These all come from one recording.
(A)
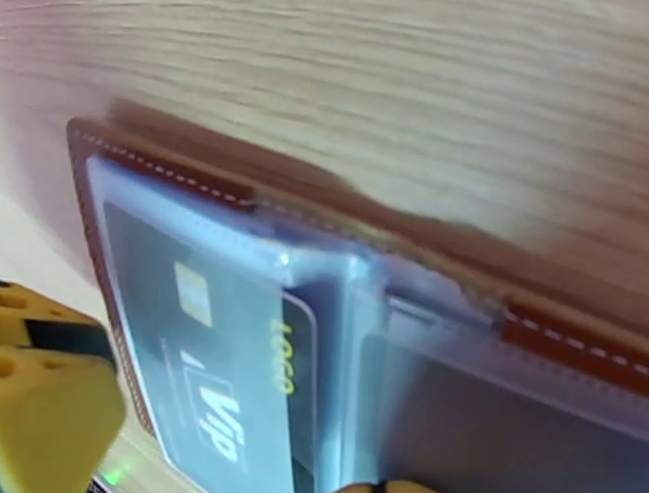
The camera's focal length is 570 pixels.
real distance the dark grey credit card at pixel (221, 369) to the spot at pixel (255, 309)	0.9 inches.
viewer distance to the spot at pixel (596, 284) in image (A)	2.5 inches.
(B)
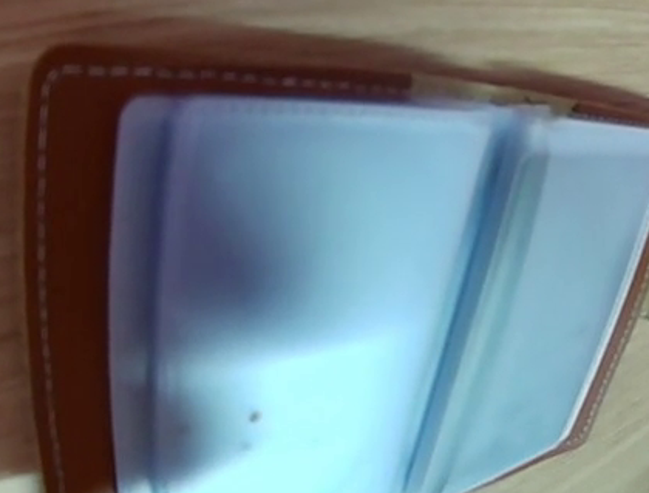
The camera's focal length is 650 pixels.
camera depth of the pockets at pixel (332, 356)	4.1 inches.
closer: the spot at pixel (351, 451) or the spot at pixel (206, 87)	The spot at pixel (206, 87).
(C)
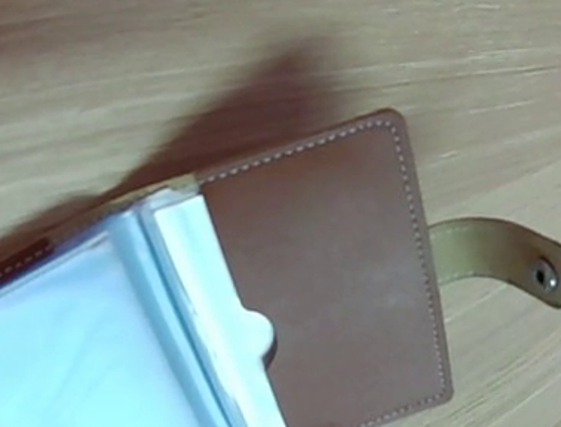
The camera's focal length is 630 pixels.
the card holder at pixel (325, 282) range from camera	7.0 inches.
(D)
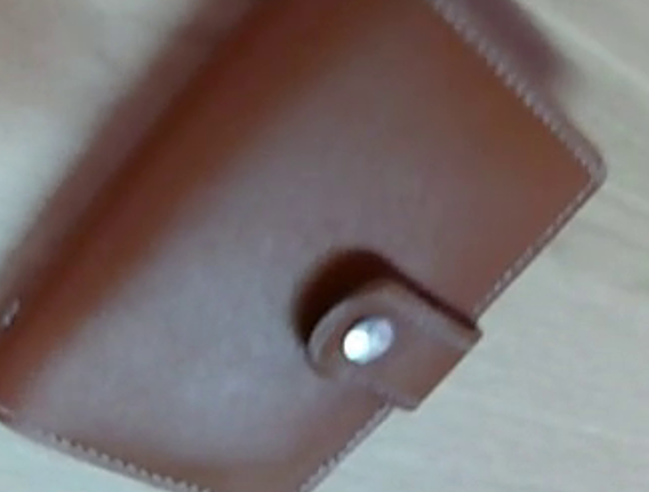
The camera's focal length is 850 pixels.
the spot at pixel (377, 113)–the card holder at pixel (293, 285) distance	1.3 inches.
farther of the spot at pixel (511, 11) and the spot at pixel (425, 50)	The spot at pixel (511, 11).
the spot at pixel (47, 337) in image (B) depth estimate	3.3 inches.
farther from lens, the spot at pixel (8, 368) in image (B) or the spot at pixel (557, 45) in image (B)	The spot at pixel (557, 45) in image (B).
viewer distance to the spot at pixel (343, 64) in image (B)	3.8 inches.
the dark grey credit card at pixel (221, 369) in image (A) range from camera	4.2 inches.
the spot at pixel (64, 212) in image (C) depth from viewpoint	6.1 inches.
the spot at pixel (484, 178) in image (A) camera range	2.6 inches.
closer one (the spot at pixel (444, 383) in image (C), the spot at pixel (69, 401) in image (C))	The spot at pixel (69, 401) in image (C).
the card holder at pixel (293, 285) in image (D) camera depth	5.6 inches.
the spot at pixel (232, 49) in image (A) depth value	3.3 inches.
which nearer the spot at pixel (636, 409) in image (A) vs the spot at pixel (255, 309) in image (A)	The spot at pixel (636, 409) in image (A).
